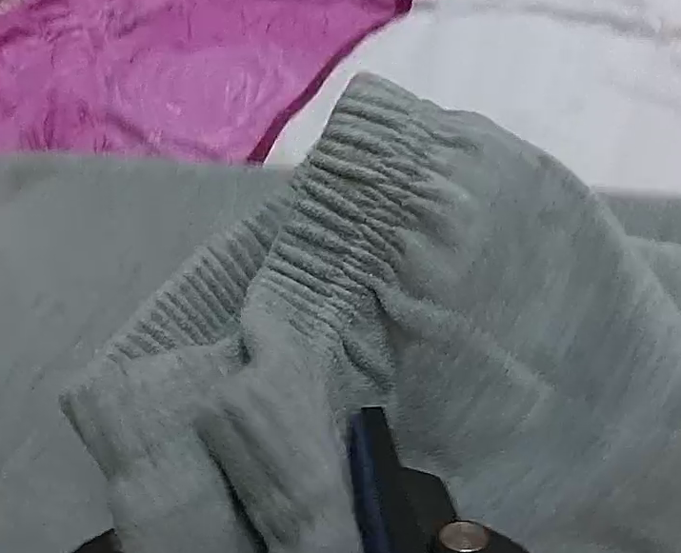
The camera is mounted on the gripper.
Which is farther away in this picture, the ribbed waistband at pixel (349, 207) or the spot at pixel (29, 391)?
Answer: The spot at pixel (29, 391)
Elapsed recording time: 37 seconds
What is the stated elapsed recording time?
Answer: 37 seconds
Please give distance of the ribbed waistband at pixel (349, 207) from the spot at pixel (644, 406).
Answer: 8.0 centimetres
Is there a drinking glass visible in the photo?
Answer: No, there is no drinking glass visible in the photo.
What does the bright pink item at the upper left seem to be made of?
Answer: Fabric
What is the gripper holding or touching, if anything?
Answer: The gripper appears to be touching a grey fabric garment.
